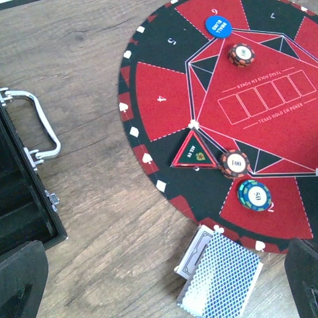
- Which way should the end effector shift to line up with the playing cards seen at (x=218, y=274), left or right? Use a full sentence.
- The side of the gripper that the playing cards seen at (x=218, y=274) is on is the right.
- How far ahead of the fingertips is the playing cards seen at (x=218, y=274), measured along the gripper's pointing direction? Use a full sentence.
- To be level with the playing cards seen at (x=218, y=274), the gripper must still advance 13.3 cm.
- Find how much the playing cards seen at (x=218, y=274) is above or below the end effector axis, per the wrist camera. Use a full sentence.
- Relative to where the jaws point in the wrist view, the playing cards seen at (x=218, y=274) is 16.0 cm down.
